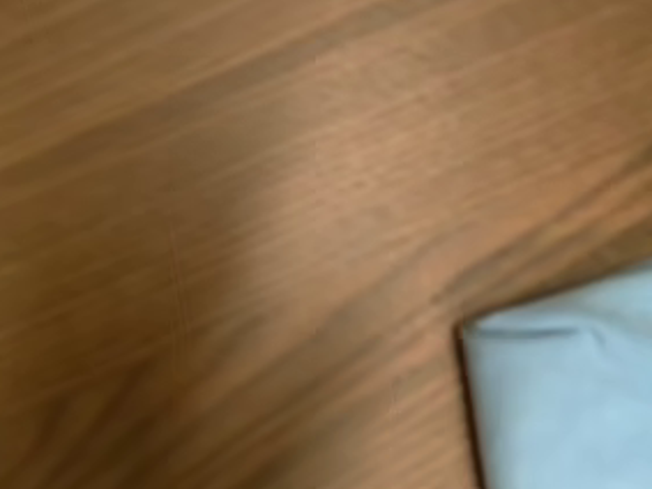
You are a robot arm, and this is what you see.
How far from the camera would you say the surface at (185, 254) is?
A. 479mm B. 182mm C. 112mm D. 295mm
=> D.
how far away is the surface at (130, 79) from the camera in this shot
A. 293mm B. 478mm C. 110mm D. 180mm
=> A.
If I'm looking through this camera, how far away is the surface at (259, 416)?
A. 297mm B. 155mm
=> A.
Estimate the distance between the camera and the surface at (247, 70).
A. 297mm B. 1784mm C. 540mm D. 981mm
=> A.
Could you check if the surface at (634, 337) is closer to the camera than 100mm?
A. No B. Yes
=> A.
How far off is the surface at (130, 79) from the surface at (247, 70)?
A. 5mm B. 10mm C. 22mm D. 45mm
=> D.
